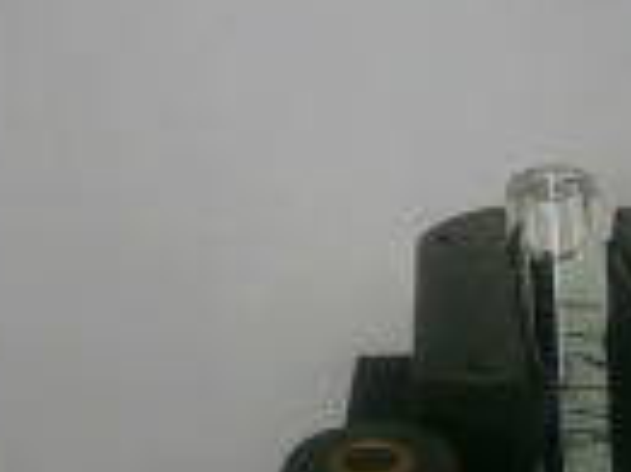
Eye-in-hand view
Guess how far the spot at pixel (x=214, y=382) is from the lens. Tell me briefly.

About 133 mm from the camera.

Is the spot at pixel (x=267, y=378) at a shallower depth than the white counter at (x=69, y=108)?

Yes

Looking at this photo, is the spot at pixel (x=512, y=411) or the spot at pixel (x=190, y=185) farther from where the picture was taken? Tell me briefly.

the spot at pixel (x=190, y=185)

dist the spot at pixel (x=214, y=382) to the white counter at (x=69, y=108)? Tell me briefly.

Around 51 mm.

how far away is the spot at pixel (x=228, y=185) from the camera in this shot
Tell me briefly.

Depth: 147 mm.

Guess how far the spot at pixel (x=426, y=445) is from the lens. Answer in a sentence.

It's roughly 75 mm from the lens.

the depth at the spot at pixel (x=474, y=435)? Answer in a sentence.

The spot at pixel (x=474, y=435) sits about 78 mm away.

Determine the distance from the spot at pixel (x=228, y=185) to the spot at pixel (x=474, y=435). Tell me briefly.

Estimated: 76 mm.

